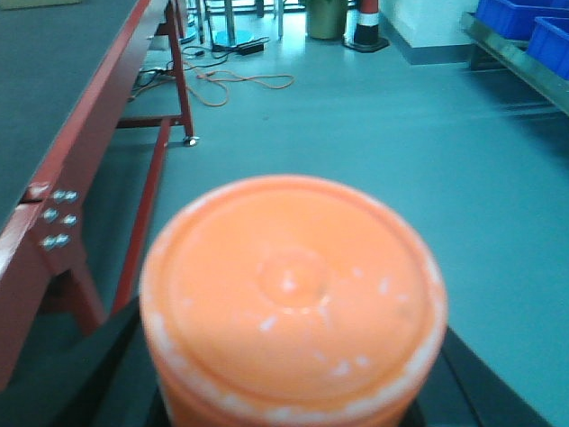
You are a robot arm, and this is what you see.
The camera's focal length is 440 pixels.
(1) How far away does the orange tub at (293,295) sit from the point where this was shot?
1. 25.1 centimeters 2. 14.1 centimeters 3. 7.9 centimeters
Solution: 3
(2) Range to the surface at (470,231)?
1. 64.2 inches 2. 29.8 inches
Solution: 1
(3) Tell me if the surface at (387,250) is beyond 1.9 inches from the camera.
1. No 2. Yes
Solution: 2
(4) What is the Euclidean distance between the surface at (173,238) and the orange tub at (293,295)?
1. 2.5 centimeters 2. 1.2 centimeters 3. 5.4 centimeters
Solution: 1
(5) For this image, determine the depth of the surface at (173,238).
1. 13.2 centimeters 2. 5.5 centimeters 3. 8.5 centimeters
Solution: 3
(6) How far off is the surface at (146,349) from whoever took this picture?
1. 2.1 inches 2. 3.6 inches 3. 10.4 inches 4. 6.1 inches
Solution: 2
